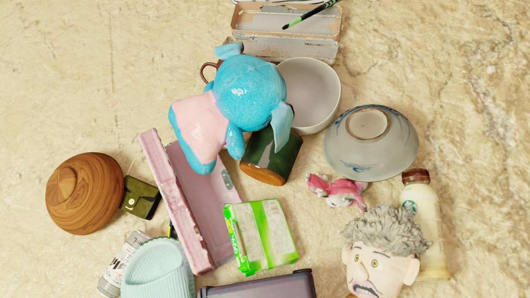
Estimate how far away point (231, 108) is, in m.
0.527
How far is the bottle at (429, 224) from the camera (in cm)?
55.6
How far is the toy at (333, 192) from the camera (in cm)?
60.1
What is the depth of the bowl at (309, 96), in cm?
65.5
